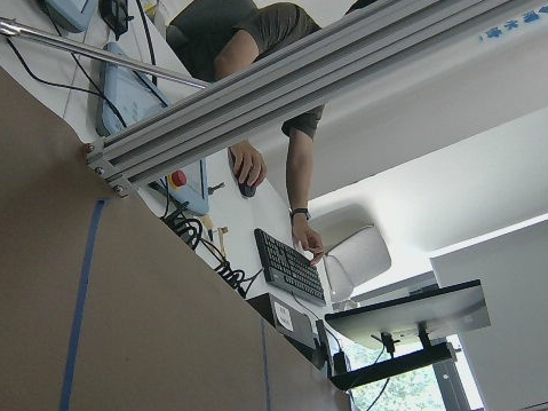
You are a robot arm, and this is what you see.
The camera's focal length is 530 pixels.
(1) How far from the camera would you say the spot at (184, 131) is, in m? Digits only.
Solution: 0.549
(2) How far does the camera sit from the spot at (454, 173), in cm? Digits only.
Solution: 250.2
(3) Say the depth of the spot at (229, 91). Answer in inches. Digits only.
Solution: 20.5
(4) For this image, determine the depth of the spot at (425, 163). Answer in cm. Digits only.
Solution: 242.4
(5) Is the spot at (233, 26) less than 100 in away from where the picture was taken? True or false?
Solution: True.
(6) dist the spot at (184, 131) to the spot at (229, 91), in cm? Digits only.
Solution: 6.6
